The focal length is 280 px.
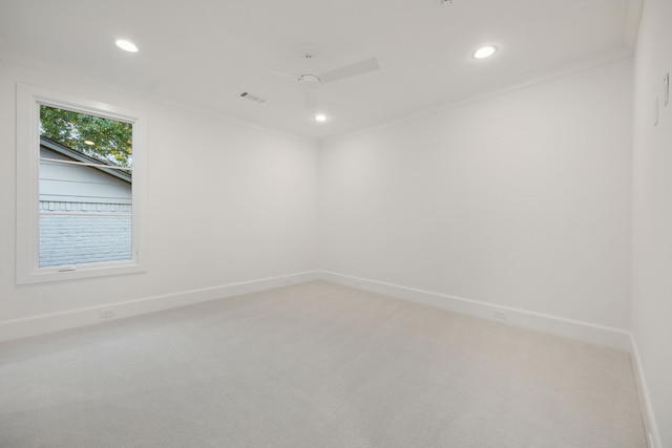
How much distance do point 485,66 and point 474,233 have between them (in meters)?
1.87

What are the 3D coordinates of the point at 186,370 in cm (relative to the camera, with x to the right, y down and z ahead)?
(-120, 117, 222)

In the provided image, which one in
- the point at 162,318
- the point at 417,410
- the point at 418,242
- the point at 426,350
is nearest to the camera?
the point at 417,410

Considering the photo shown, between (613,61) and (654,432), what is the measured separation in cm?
301

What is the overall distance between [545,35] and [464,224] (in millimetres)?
2031

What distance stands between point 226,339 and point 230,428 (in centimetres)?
127

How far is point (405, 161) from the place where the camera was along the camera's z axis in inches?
167

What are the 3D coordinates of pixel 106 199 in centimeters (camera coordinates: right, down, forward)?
(-279, -29, 339)

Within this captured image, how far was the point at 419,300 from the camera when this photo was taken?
13.2 feet

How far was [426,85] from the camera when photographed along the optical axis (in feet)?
10.6

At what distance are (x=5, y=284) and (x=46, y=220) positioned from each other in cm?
69

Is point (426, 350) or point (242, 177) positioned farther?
point (242, 177)

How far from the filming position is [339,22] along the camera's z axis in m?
2.21

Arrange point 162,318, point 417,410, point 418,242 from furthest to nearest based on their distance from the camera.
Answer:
1. point 418,242
2. point 162,318
3. point 417,410

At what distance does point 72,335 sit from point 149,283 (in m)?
0.87

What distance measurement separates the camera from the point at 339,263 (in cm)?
522

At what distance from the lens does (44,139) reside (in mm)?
2996

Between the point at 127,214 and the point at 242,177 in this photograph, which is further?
the point at 242,177

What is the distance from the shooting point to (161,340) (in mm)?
2750

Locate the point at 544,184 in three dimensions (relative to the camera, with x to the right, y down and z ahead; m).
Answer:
(2.22, -0.43, 2.97)

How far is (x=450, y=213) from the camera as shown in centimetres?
373

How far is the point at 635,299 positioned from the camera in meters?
2.25

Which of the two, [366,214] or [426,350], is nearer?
[426,350]
